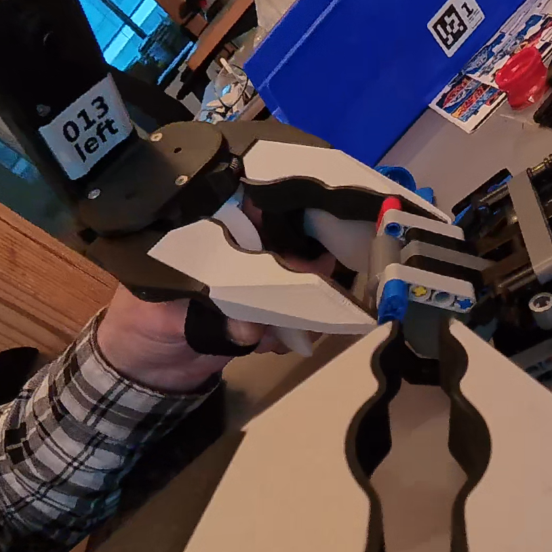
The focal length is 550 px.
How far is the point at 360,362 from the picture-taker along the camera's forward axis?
0.361 ft

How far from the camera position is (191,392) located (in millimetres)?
363

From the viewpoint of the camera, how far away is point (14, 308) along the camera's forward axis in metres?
0.741

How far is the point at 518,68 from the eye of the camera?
1.145 feet

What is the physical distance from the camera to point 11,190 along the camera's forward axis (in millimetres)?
4683

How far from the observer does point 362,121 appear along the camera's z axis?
0.463m

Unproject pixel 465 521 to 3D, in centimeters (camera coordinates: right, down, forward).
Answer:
(2.6, 3.4, 6.8)

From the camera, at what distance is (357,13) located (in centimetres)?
42.9

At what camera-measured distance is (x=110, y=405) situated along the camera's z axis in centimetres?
37.2

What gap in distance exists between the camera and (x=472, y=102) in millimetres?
407

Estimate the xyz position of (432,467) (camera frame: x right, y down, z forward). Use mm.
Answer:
(66, 81, 214)

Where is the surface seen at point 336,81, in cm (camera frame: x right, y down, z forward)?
(5.2, -14.2, 44.5)
